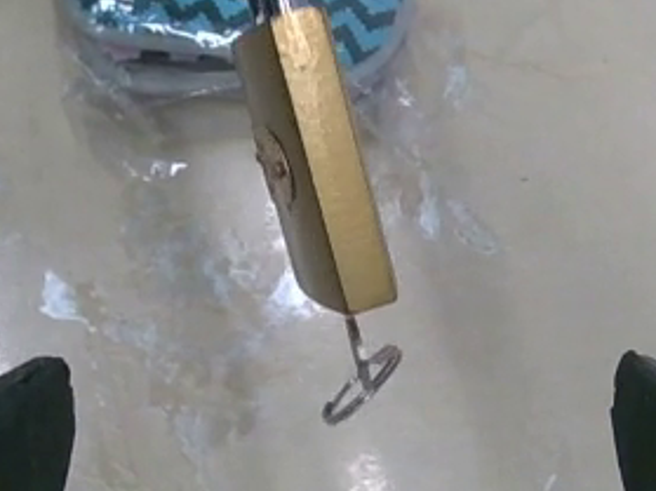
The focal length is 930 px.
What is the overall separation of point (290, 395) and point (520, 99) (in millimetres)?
182

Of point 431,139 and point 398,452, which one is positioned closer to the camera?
point 398,452

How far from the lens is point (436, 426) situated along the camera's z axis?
0.39 meters

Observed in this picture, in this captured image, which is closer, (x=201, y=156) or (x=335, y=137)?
(x=335, y=137)

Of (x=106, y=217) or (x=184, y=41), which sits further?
(x=106, y=217)

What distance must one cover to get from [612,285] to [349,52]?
0.522 feet

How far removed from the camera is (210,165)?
0.43m

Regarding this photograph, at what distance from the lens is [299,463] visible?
0.39 metres

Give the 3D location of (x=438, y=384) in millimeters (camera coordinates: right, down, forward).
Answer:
(48, 60, 400)

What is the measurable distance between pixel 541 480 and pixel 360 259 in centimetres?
26.9

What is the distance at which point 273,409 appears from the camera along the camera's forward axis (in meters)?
0.39

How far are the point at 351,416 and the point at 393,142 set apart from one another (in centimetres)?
13.2

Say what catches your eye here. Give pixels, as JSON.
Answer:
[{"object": "small key", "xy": [365, 370]}]

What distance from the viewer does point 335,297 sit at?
0.16 meters

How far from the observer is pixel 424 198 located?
0.43 metres

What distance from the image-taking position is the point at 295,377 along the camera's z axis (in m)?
0.40

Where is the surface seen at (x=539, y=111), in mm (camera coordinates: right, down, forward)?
(103, -65, 448)

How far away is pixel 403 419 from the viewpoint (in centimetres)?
39.4
